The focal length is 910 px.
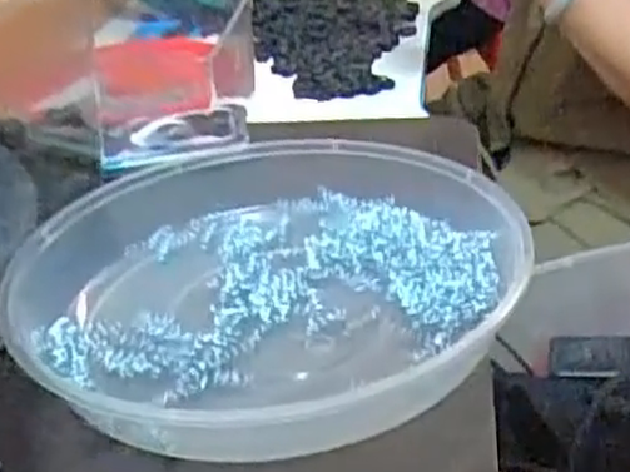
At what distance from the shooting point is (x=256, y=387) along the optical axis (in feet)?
1.288

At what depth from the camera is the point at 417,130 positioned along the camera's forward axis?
0.674 metres

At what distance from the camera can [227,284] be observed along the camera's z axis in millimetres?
457

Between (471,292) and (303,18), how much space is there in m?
0.824

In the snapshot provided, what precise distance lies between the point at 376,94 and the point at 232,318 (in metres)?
0.593

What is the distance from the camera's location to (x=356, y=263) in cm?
46.4

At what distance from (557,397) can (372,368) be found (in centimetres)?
25.8

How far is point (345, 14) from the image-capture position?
1162mm

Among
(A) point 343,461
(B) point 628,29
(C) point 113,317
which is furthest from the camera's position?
(B) point 628,29

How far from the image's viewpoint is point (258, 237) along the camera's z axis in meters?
0.494

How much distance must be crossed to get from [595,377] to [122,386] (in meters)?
0.389

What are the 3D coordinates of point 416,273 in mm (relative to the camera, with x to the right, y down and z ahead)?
(50, 19, 444)

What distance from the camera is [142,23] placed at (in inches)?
47.86

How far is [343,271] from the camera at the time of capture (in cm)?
46.2

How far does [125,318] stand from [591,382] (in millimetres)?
361

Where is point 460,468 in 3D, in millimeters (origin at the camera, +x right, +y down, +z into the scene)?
(58, 92, 356)

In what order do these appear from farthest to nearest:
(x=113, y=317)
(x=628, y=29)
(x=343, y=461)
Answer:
(x=628, y=29) > (x=113, y=317) > (x=343, y=461)

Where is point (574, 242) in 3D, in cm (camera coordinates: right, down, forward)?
(26.1, 0.6, 89.1)

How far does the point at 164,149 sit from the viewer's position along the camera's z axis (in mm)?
602

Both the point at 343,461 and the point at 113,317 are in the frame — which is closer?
the point at 343,461

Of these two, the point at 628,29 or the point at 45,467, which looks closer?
the point at 45,467

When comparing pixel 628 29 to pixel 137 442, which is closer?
pixel 137 442

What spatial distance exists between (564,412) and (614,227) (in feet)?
1.156
